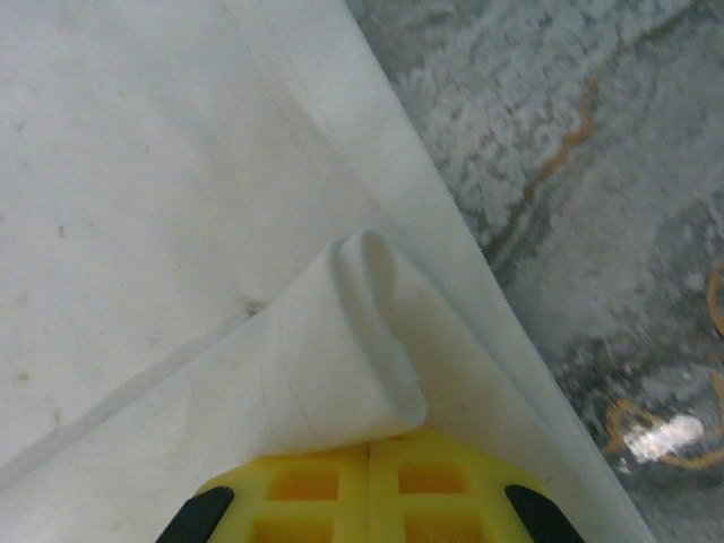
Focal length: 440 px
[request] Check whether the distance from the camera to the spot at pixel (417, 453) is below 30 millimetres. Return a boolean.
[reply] false
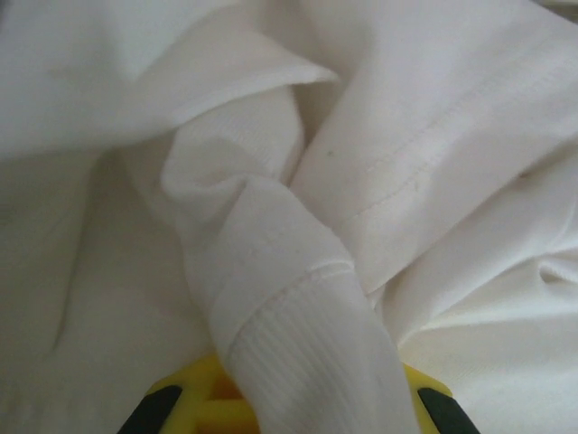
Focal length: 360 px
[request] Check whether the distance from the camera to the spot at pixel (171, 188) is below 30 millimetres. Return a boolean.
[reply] false
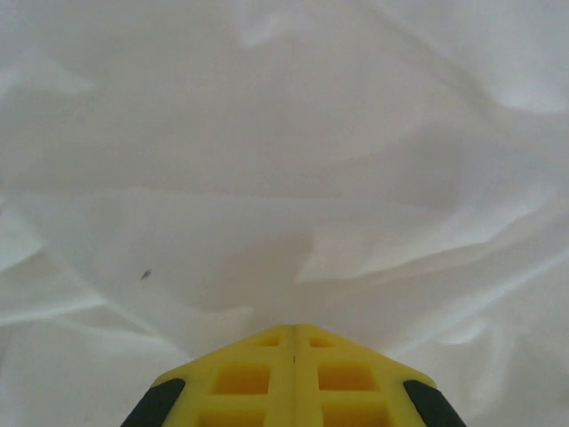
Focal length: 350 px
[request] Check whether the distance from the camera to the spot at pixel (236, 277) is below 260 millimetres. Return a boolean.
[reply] true
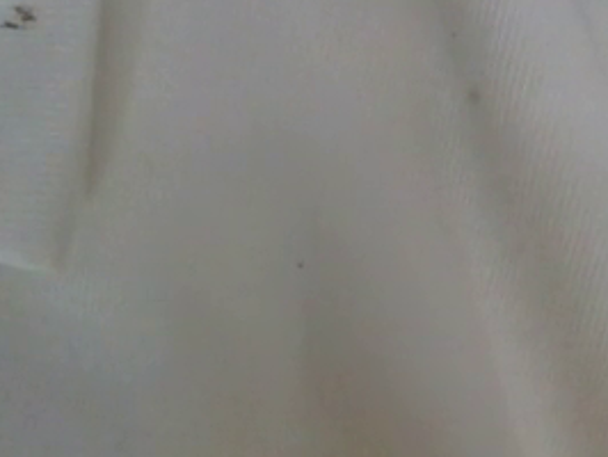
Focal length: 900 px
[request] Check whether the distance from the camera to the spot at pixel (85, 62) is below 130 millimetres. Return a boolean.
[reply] true
